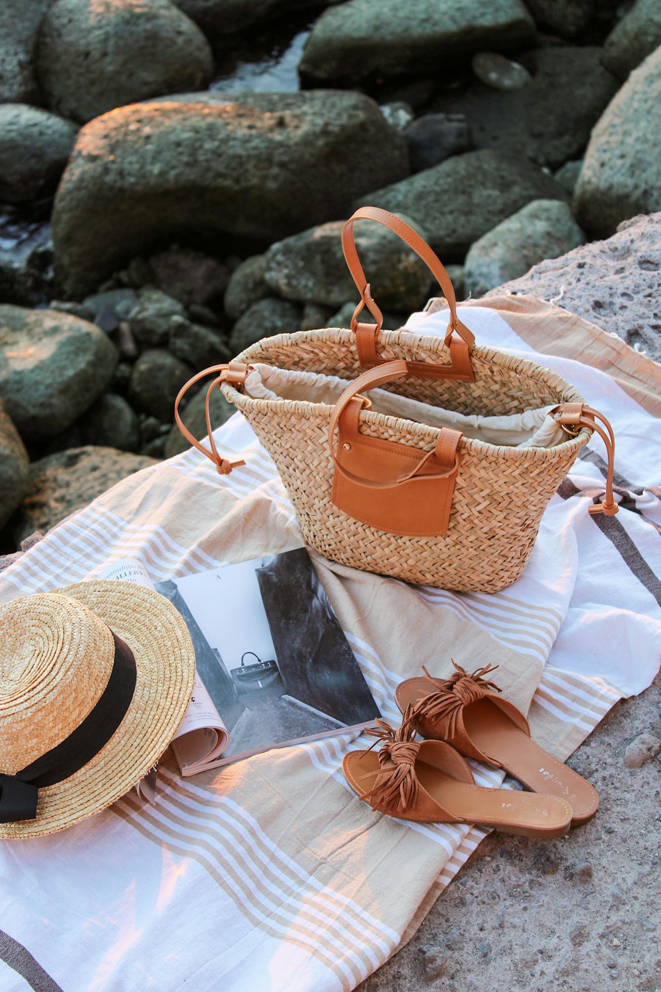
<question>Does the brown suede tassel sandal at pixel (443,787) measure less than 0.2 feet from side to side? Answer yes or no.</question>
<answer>No</answer>
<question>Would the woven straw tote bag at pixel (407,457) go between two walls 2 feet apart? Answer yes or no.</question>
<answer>Yes</answer>
